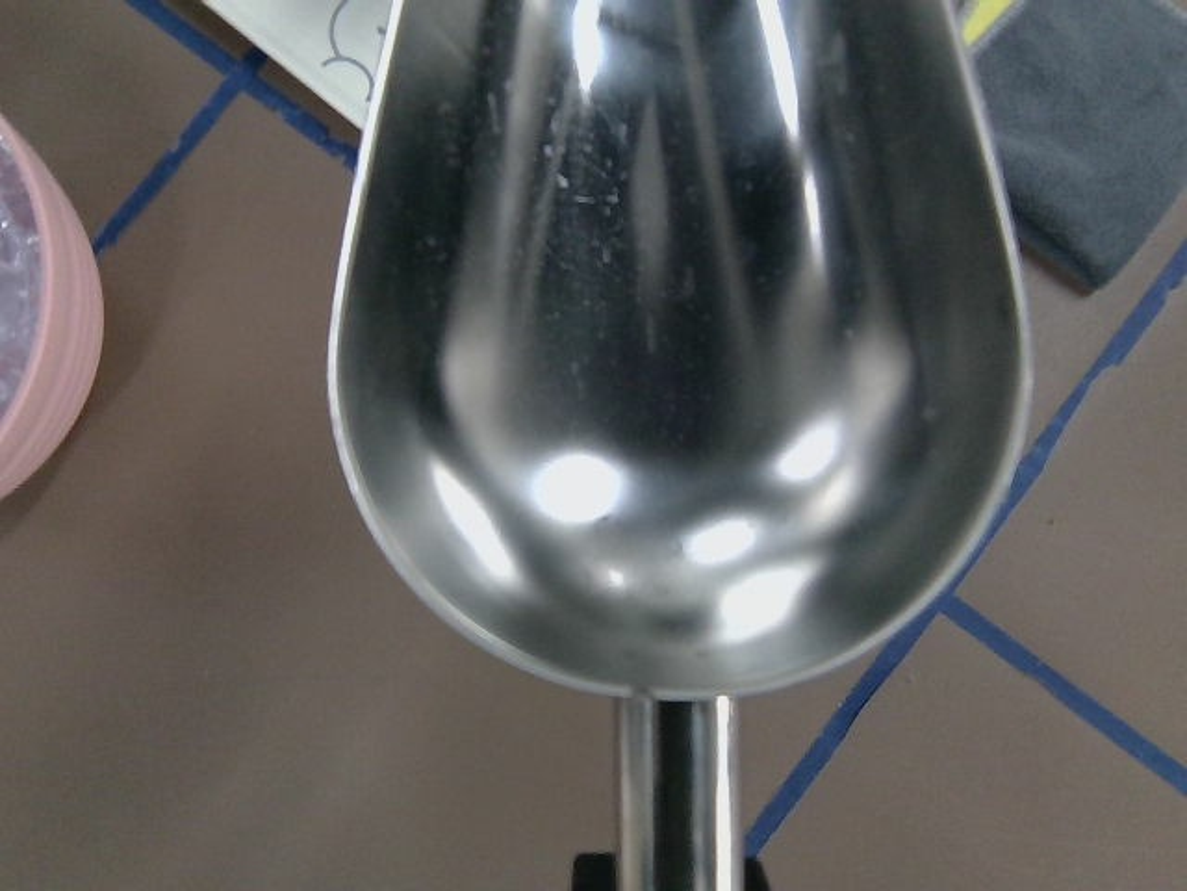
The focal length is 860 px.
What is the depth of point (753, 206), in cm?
15.1
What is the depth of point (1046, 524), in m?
0.38
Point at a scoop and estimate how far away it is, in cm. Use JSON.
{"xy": [681, 372], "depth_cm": 15.0}
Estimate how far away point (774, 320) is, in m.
0.15
